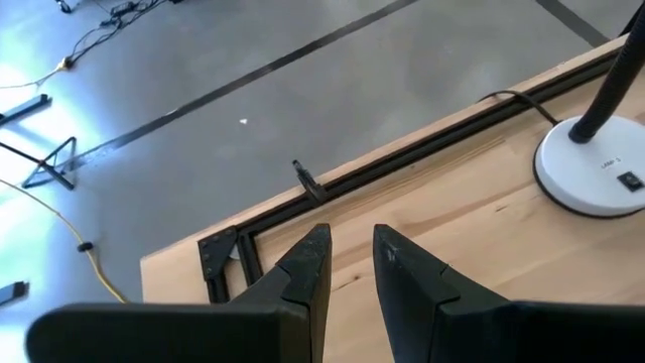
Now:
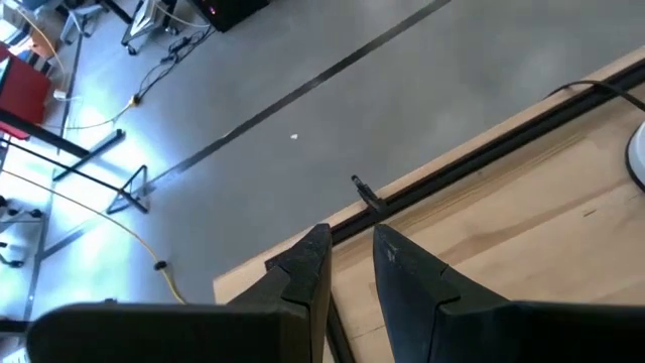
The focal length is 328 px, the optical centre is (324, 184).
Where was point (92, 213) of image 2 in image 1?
[5, 186]
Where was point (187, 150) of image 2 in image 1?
[126, 126]
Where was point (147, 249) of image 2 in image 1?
[71, 229]
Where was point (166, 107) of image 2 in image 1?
[104, 76]
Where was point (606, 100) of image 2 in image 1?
[523, 110]
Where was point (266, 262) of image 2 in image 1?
[199, 242]
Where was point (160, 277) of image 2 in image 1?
[85, 260]
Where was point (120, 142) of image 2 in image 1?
[44, 109]
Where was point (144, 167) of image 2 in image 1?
[73, 140]
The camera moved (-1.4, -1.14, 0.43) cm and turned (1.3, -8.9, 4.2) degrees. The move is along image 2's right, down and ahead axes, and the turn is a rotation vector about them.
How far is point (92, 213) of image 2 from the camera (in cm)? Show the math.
In image 1: (5, 186)
Lens distortion: small
Corrected for the turn = (5, 186) rotated by (-1.3, 8.9, -4.2) degrees = (93, 212)
Parallax in x = 93 - 92 = 1 px, too small to triangulate
Depth: about 235.7 cm
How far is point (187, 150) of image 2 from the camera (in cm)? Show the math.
In image 1: (126, 126)
Lens distortion: small
Corrected for the turn = (126, 126) rotated by (-1.3, 8.9, -4.2) degrees = (187, 149)
Parallax in y = 149 - 150 = -1 px, too small to triangulate
Depth: about 219.2 cm
